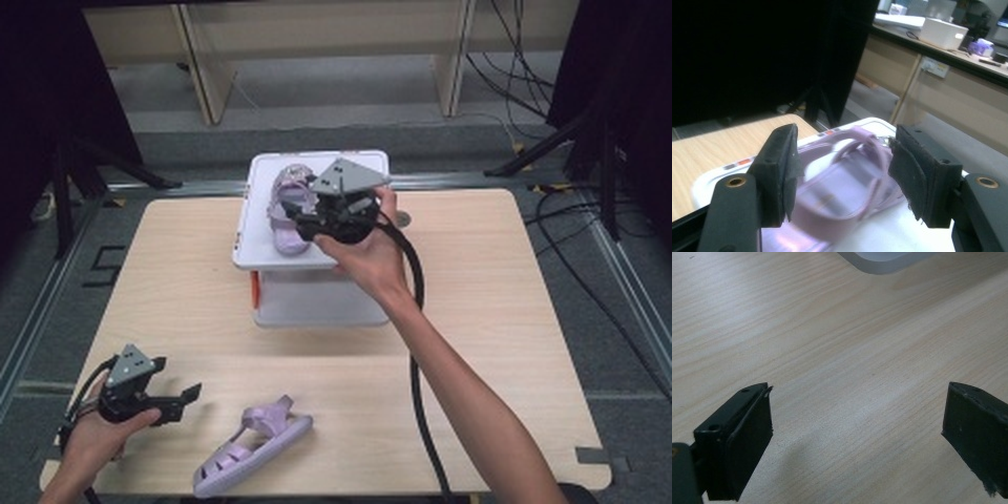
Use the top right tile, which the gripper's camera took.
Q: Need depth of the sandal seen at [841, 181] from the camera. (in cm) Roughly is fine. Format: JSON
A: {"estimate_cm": 20}
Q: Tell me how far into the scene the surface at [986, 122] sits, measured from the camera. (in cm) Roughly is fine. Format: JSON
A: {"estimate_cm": 139}
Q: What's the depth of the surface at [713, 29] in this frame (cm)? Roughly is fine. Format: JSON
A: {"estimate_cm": 98}
